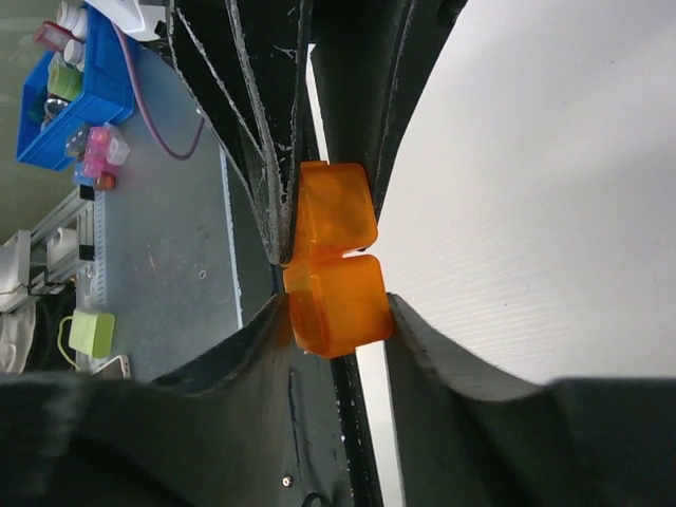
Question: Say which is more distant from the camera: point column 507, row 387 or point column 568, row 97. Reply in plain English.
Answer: Point column 568, row 97 is the more distant one.

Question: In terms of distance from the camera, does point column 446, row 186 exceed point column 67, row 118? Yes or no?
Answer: no

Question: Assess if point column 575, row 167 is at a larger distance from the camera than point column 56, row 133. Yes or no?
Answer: no

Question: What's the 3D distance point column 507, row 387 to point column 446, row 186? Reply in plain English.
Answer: Approximately 309 mm.

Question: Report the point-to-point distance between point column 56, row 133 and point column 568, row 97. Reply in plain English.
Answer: About 862 mm, straight-line.

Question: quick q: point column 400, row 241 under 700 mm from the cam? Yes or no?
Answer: yes

